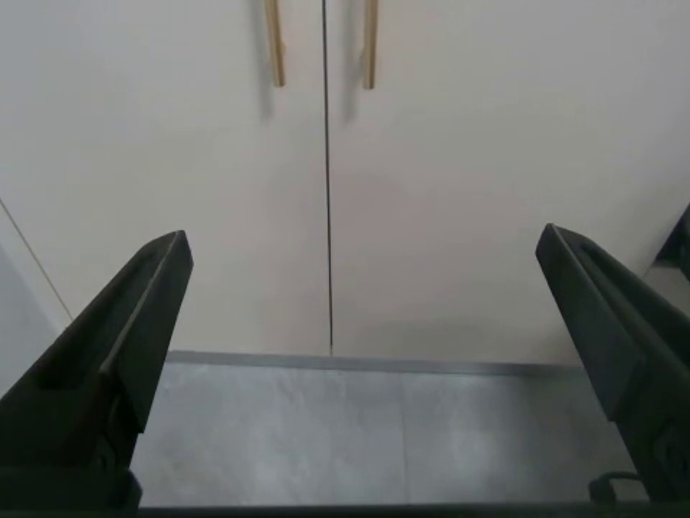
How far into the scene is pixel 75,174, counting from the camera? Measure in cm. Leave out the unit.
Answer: 52.8
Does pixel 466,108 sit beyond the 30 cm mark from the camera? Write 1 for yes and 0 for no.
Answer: 1
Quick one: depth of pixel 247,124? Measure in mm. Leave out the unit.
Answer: 479
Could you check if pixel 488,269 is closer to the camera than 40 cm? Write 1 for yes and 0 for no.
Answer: 0
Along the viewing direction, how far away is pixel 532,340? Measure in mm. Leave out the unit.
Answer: 714
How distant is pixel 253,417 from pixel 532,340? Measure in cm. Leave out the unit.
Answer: 48.3
